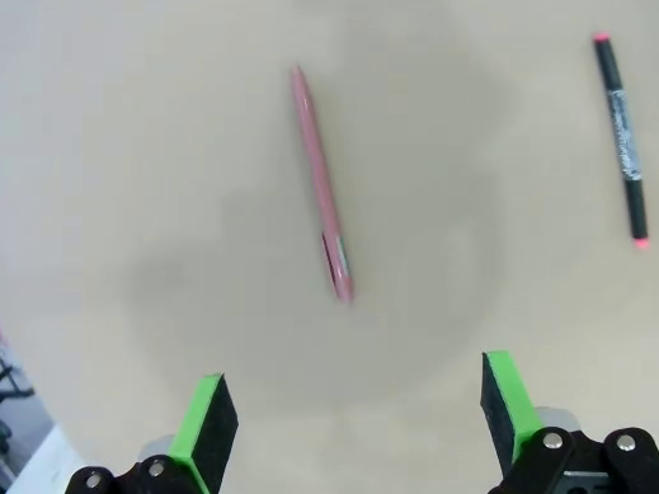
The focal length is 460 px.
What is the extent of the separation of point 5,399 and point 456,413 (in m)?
2.279

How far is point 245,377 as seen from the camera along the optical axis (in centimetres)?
32.3

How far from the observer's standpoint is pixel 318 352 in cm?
30.8

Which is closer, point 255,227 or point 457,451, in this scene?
point 255,227

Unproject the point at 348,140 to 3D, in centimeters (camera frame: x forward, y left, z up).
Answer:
(25.4, -1.1, 6.0)

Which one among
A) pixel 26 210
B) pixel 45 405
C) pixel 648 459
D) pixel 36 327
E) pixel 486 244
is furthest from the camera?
pixel 45 405

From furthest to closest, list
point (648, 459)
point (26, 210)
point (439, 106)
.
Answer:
point (26, 210) > point (439, 106) > point (648, 459)

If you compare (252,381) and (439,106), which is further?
(252,381)

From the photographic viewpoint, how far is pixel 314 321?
0.300m

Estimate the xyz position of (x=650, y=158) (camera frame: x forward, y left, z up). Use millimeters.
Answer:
(236, -201, 56)

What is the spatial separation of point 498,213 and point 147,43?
233 mm

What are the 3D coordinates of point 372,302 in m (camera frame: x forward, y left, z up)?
(0.290, -0.027, -0.036)

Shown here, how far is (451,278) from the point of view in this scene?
279 mm

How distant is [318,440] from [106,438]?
20.5cm

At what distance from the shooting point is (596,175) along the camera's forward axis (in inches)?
9.65

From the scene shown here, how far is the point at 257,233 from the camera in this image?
0.280 meters

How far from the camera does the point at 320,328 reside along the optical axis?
0.301 metres

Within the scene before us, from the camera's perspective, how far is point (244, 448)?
352 mm

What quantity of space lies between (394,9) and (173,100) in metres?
0.138

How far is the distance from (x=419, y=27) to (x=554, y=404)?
0.281 m

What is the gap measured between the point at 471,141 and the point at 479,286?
91mm

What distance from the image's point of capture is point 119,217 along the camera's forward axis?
28.6cm
